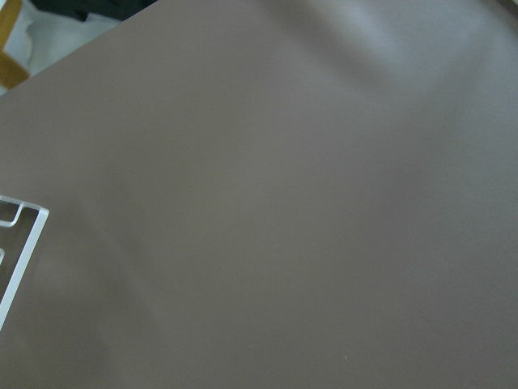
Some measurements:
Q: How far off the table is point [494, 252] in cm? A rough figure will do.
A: 0 centimetres
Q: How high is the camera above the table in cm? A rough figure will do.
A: 38 centimetres
